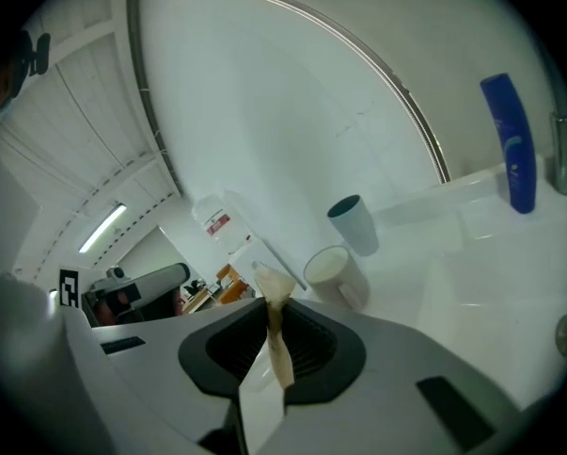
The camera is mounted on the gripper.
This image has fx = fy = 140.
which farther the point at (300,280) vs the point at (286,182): The point at (300,280).
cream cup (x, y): (335,275)
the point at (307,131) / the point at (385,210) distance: 26.4 centimeters.
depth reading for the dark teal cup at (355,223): 25.1 centimeters.
